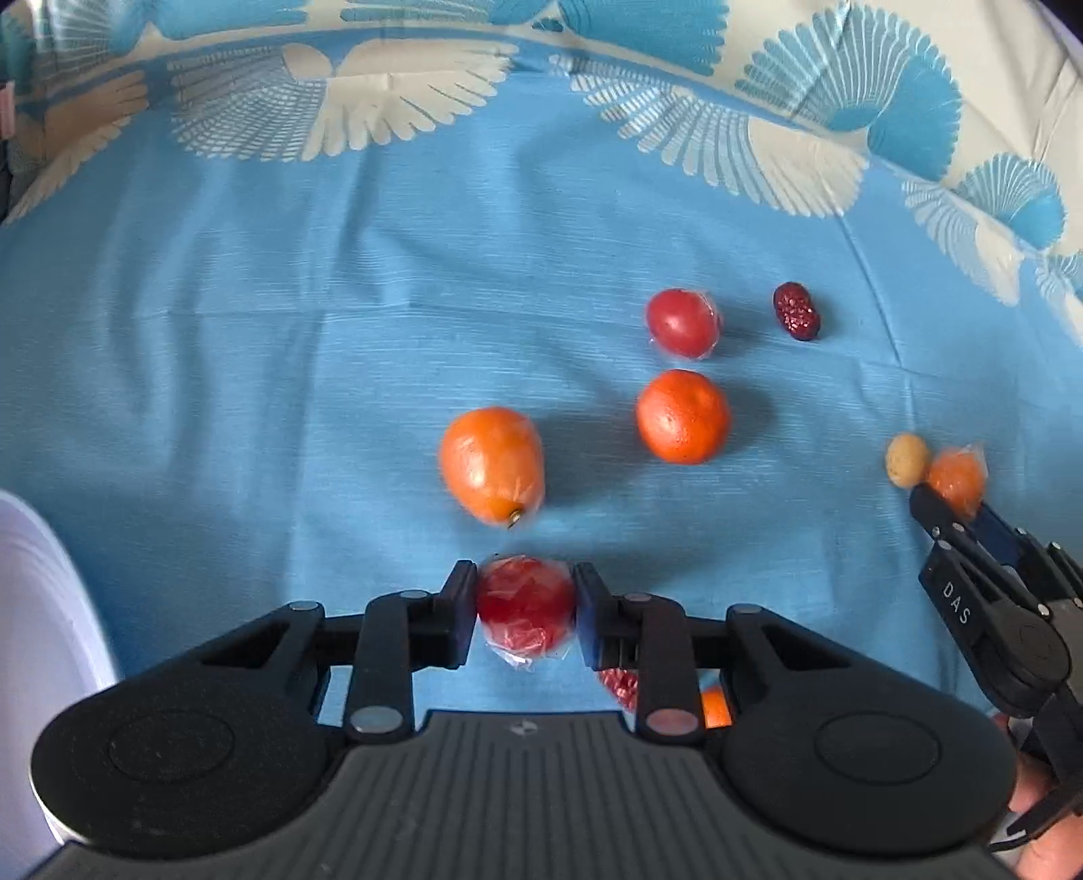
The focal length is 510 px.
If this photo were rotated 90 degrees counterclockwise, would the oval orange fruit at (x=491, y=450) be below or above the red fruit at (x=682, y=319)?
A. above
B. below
B. below
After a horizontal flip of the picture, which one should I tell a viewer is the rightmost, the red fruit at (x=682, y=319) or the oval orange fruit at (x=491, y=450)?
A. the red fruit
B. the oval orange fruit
B. the oval orange fruit
